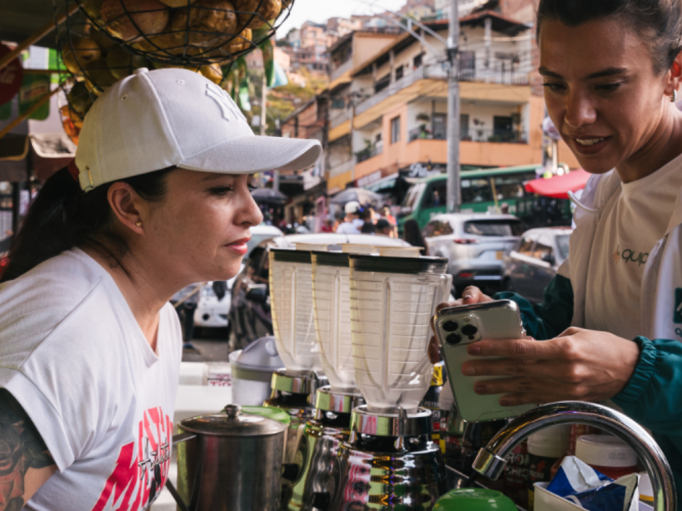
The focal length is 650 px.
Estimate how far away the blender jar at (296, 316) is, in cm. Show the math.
Edge pixels: (288, 249), (298, 370)
Actual size ≈ 32.9 cm
Size in pixels = sqrt((298 - 288)^2 + (370 - 249)^2) = 121 px
Depth = focal length * actual size / size in pixels = 650 * 32.9 / 121 = 176.7 cm
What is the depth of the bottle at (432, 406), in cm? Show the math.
Edge pixels: (438, 362), (434, 442)
Actual size ≈ 21.0 cm
Size in pixels = sqrt((438 - 434)^2 + (442 - 362)^2) = 80 px
Depth = focal length * actual size / size in pixels = 650 * 21.0 / 80 = 170.6 cm
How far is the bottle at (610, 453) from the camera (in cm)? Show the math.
Edge pixels: (577, 438), (637, 471)
Actual size ≈ 12.4 cm
Size in pixels = sqrt((637 - 577)^2 + (471 - 438)^2) = 68 px
Depth = focal length * actual size / size in pixels = 650 * 12.4 / 68 = 118.5 cm
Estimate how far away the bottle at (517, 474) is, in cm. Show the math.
Edge pixels: (526, 439), (523, 507)
Actual size ≈ 13.8 cm
Size in pixels = sqrt((526 - 523)^2 + (507 - 439)^2) = 68 px
Depth = focal length * actual size / size in pixels = 650 * 13.8 / 68 = 131.9 cm
